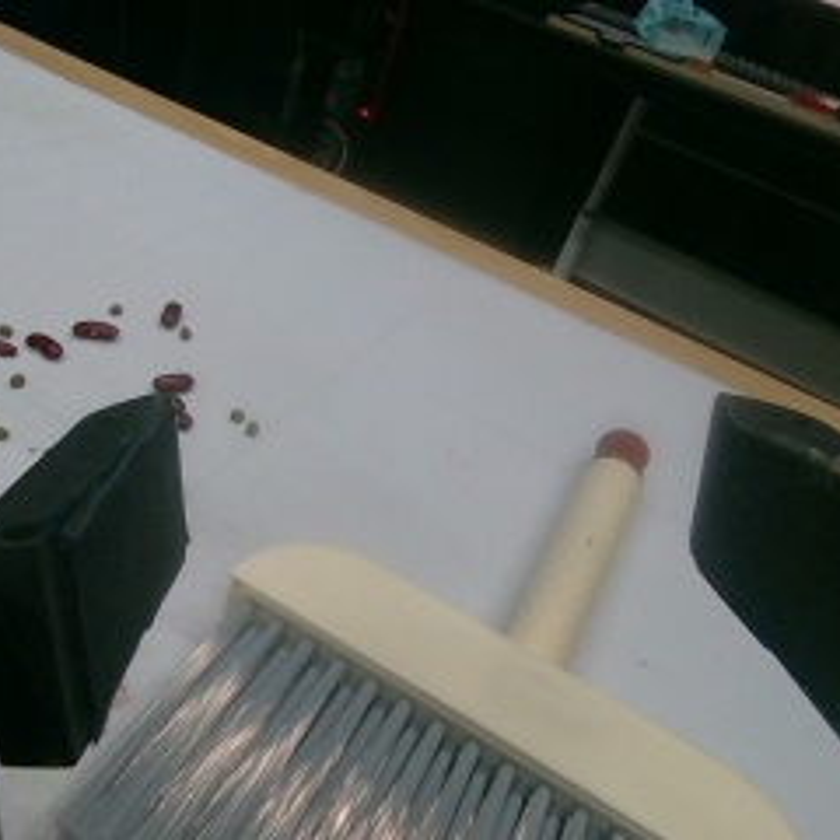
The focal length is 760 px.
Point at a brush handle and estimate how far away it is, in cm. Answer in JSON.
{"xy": [554, 607], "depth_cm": 24.8}
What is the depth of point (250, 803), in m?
0.17
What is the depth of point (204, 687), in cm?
19.1
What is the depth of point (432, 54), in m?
1.73
